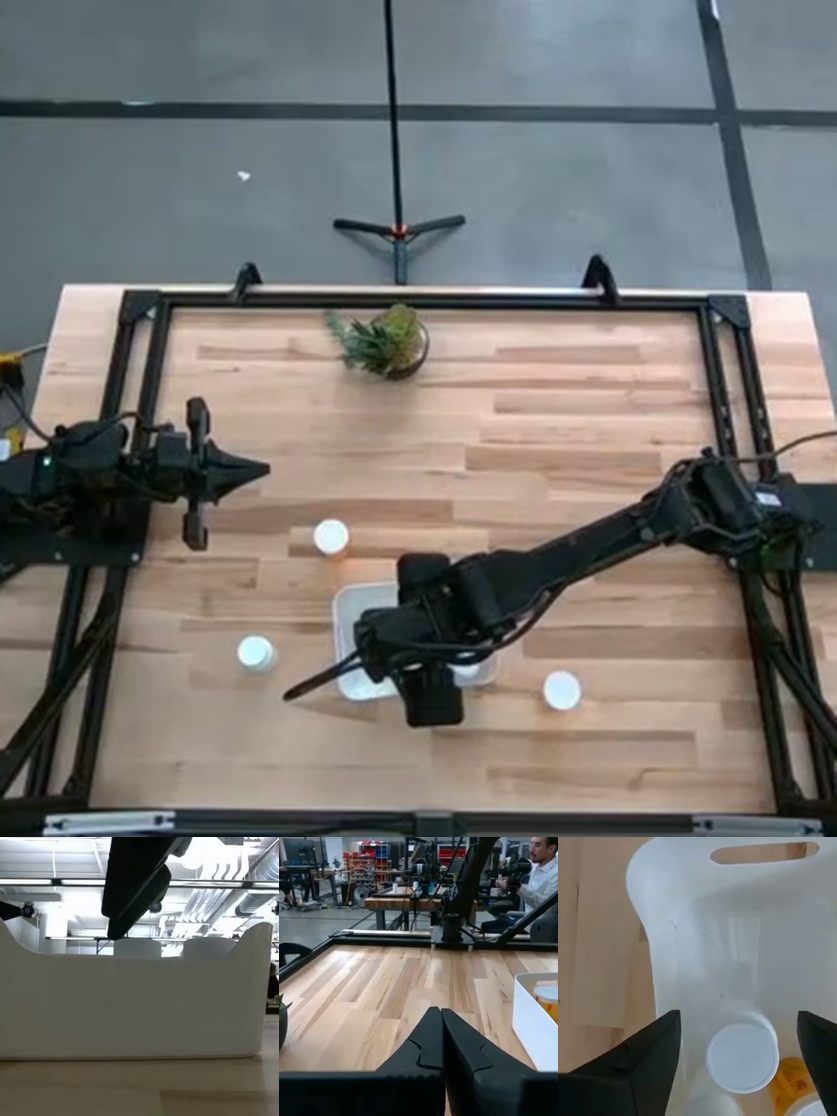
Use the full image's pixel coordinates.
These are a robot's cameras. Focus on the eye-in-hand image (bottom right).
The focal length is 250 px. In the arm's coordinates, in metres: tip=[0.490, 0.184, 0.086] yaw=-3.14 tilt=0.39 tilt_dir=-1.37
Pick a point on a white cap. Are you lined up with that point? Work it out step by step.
White cap: pixel (742, 1054)
Spot straight below the gripper: (742, 1017)
Error right in the picture ≈ 0.000 m
Error up in the picture ≈ -0.017 m
Picture right, in the arm's axes = (cos(yaw), sin(yaw)) = (cos(-3.14), sin(-3.14)) = (-1.000, -0.002)
Picture up, in the arm's axes = (-sin(yaw), cos(yaw)) = (0.002, -1.000)
Move = error right × picture right + error up × picture up = 0.000 × (-1.000, -0.002) + (-0.017) × (0.002, -1.000) = (0.000, 0.017) m
Target = tip + move = (0.490, 0.184) + (0.000, 0.017) = (0.490, 0.201) m
Distance to move = √(0.000² + 0.017²) = 0.017 m
Lined up (within 0.02 m)? 0.017 < 0.02, so yes
